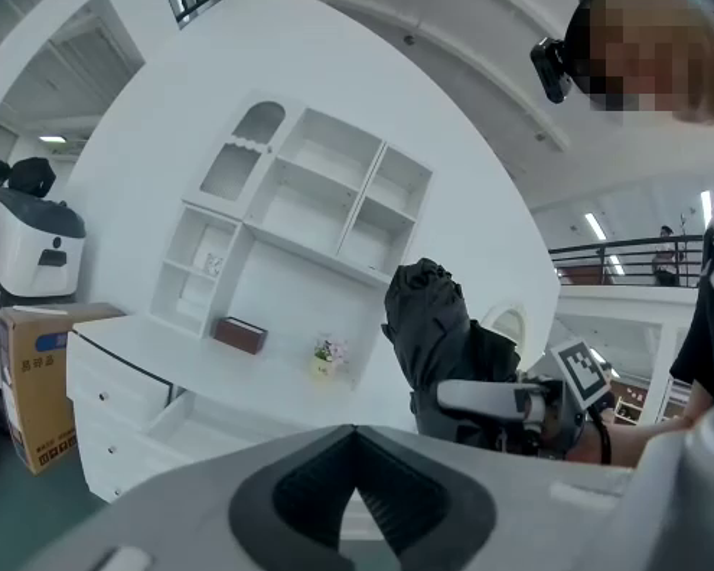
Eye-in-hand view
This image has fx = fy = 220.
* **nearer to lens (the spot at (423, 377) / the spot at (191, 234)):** the spot at (423, 377)
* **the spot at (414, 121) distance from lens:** 130cm
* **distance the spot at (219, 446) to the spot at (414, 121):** 190cm
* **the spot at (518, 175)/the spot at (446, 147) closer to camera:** the spot at (446, 147)
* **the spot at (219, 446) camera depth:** 40cm
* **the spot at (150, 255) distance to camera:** 88cm
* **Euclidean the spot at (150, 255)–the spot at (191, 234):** 32cm
